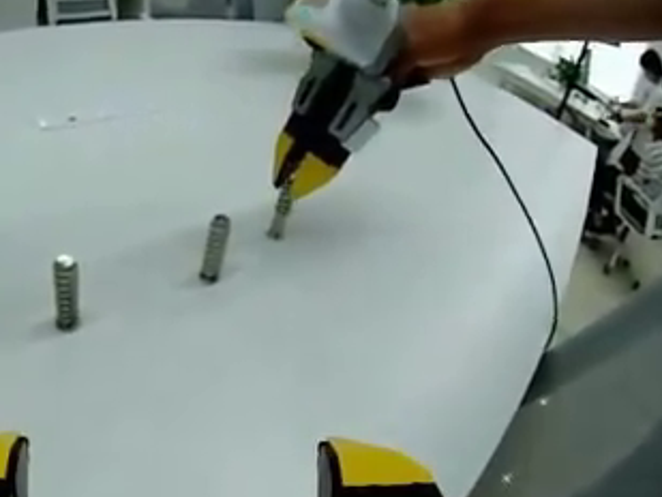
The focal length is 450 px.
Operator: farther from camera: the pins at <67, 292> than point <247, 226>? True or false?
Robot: False
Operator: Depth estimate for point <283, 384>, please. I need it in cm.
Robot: 29.3 centimetres
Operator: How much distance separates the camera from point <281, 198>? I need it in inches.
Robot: 15.7 inches
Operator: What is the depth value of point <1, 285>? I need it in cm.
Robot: 26.2 centimetres
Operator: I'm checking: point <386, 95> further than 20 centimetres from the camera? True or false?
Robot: True
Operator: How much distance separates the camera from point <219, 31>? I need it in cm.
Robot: 115.7 centimetres
